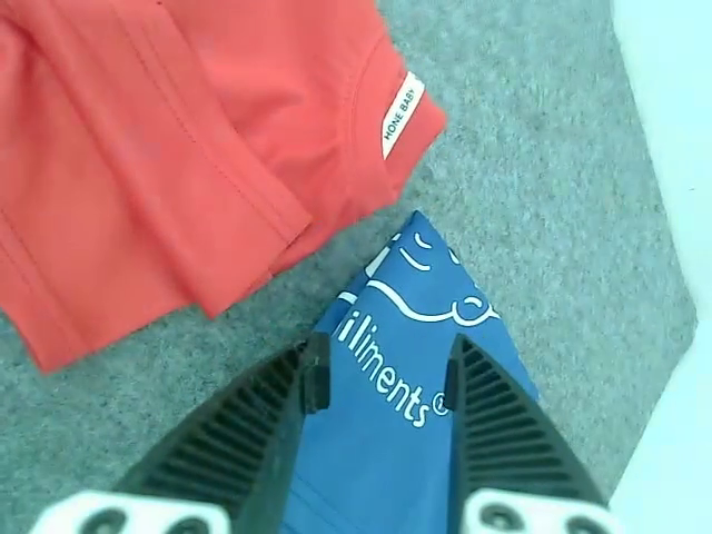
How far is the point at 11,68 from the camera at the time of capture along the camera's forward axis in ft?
0.570

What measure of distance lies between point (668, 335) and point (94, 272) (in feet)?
1.826

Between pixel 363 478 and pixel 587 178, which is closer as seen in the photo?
pixel 363 478

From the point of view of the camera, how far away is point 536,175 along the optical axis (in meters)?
0.368

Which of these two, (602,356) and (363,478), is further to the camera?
(602,356)

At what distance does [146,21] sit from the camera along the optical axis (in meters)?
0.184

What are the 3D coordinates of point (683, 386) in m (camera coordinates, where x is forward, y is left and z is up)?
(0.552, -0.348, -0.131)

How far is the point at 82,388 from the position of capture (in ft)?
0.651

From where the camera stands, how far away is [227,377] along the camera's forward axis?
23.5 centimetres

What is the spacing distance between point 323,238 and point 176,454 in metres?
0.152

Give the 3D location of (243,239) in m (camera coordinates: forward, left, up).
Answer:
(0.209, 0.052, 0.012)

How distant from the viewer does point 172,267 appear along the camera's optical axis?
0.662 feet

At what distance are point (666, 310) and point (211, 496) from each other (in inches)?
22.37

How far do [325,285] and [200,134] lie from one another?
9.9cm

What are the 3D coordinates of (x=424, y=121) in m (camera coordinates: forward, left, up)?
(0.237, -0.027, 0.069)

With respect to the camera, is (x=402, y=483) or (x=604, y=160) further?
(x=604, y=160)

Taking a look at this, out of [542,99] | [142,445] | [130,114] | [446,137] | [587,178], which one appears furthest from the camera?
[587,178]

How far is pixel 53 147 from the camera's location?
0.184 m

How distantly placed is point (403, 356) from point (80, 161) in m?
0.170

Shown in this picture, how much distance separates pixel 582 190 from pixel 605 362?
0.539ft

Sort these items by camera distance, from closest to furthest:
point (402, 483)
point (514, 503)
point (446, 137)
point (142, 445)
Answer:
point (514, 503), point (142, 445), point (402, 483), point (446, 137)

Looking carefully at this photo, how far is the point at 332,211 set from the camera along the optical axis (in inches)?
9.02

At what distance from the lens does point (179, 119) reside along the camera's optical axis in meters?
0.195
